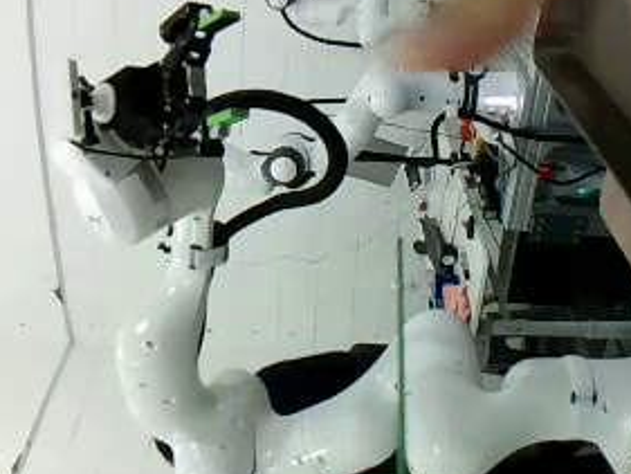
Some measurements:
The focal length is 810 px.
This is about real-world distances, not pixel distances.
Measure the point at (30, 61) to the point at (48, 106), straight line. About 0.21 m.
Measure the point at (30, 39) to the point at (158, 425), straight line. About 2.47 m.
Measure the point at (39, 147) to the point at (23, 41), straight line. About 0.47 m.
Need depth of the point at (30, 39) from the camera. About 3.05 m.
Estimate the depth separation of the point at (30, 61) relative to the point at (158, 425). About 2.07 m.
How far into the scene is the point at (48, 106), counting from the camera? About 3.20 m.
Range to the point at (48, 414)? About 3.41 m.
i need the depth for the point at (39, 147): About 3.29 m.
